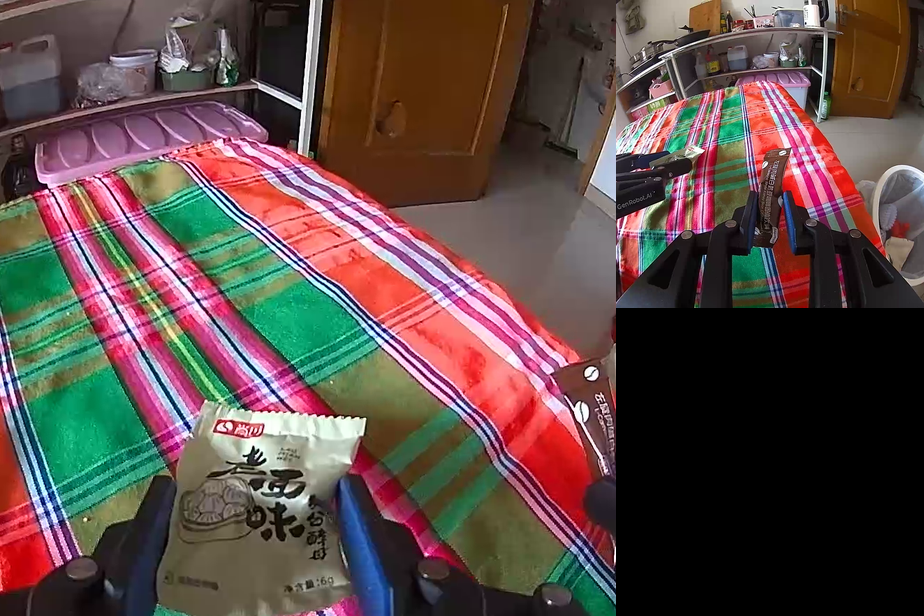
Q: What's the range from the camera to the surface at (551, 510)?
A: It's roughly 14.3 centimetres from the lens.
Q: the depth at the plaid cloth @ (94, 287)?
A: It's 20.5 centimetres away.
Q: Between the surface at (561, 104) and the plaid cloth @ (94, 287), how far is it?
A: ~377.7 centimetres
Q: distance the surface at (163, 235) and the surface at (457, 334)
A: I get 17.4 centimetres.
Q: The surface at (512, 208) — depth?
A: The camera is 167.9 centimetres from the surface at (512, 208).
